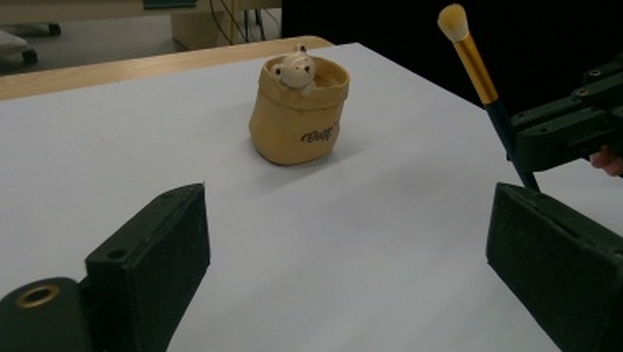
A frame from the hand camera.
From this vantage point, how far off is the spot at pixel (x=84, y=135)?
315 millimetres.
Which of the spot at pixel (x=359, y=72) and the spot at pixel (x=387, y=198) is at the front, depth-wise?
The spot at pixel (x=387, y=198).
Okay, how far behind the spot at pixel (x=541, y=287) does the spot at pixel (x=95, y=58) sit?
1618 millimetres.
Estimate the distance between the camera and the spot at pixel (x=289, y=182).
311 millimetres.
Please tell me the depth of the spot at pixel (x=300, y=149) as seen from the camera.
315 millimetres.
